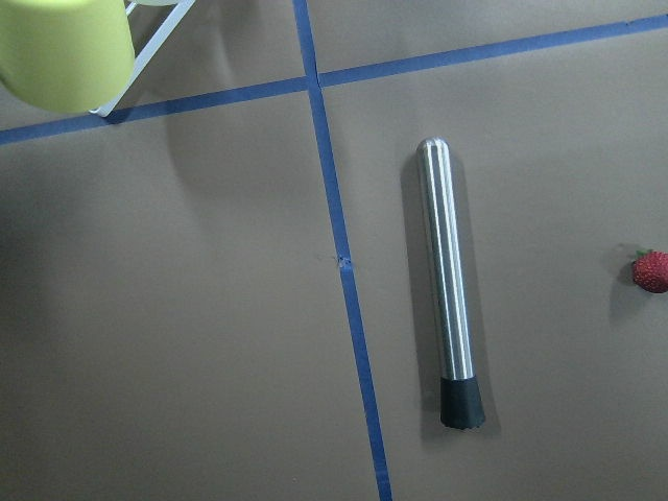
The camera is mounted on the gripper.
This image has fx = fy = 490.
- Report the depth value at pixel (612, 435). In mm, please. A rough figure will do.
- 374 mm
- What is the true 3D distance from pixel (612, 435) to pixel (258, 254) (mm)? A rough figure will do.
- 306 mm
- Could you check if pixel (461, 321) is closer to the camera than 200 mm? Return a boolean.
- False
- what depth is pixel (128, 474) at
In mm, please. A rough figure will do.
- 372 mm
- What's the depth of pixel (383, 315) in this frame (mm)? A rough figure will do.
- 366 mm
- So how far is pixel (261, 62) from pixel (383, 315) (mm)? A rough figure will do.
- 207 mm
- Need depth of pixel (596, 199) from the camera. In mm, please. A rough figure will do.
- 361 mm
